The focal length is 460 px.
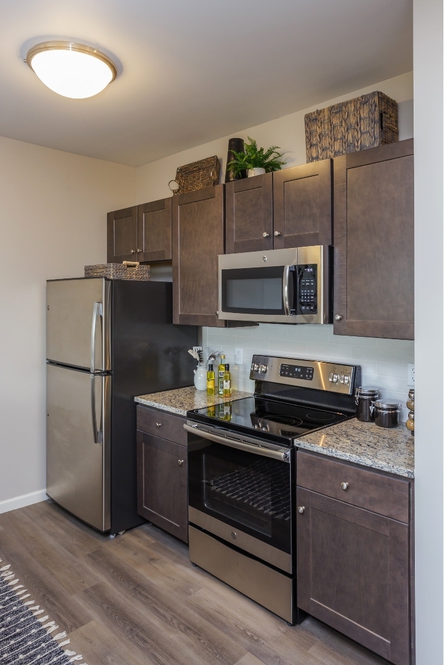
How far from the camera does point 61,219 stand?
345 centimetres

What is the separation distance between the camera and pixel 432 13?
1.52 m

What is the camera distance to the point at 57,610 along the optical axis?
7.27ft

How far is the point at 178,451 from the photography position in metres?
2.62

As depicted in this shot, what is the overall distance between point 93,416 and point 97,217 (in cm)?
167

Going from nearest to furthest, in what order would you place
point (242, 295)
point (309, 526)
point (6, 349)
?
point (309, 526)
point (242, 295)
point (6, 349)

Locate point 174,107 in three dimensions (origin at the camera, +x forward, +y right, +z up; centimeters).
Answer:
(263, -27, 128)

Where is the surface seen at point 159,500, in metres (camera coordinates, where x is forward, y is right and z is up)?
(2.78, -0.38, -1.01)

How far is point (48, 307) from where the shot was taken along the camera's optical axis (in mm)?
3307

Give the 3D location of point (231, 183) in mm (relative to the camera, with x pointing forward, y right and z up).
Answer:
(2609, 53, 845)

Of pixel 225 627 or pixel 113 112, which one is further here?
pixel 113 112

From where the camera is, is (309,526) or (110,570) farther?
(110,570)

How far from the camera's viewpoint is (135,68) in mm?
2191

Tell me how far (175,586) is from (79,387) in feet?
4.33

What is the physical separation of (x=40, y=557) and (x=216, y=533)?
1109mm

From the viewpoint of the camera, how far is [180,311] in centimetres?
299

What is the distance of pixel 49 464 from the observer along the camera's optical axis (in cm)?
335

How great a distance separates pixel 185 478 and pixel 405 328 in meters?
1.45

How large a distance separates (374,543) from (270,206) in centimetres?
162

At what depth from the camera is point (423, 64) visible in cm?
155

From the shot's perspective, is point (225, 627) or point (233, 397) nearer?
point (225, 627)

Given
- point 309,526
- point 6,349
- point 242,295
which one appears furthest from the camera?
point 6,349

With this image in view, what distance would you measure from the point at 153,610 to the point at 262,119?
2762 mm
